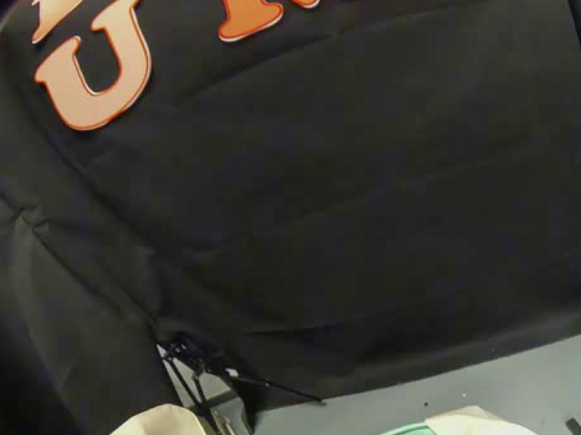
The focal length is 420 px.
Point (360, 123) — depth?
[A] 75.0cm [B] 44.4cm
[A] 75.0cm

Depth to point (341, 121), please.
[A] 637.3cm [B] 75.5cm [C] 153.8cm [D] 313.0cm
[B] 75.5cm

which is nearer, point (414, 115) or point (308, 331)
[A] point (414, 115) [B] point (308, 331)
[A] point (414, 115)

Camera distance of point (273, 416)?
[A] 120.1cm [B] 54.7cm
[A] 120.1cm

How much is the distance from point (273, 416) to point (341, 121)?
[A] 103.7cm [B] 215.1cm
[A] 103.7cm

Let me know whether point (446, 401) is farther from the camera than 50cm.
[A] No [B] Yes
[B] Yes

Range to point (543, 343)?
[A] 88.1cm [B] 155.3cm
[A] 88.1cm

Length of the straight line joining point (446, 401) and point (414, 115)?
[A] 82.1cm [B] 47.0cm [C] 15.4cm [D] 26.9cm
[A] 82.1cm

